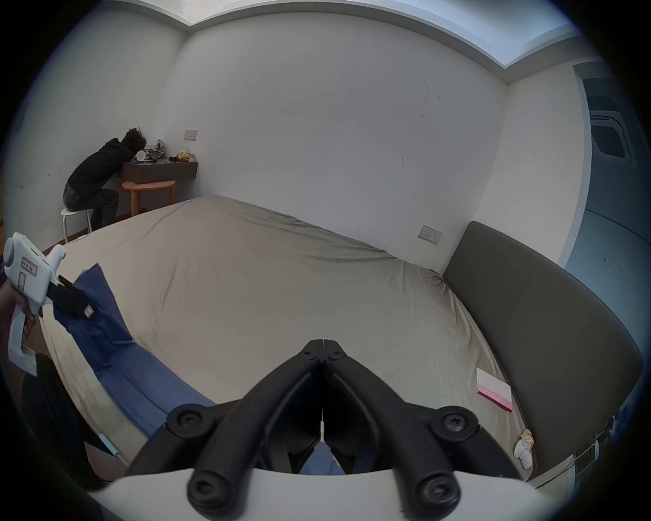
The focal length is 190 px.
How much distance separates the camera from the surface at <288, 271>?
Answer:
75.4cm
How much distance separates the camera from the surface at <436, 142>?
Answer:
102.0cm
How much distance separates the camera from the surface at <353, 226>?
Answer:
135.8cm
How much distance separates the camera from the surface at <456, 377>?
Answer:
47.8cm
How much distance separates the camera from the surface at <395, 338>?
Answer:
59.3cm
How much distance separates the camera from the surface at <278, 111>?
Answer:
108.5cm
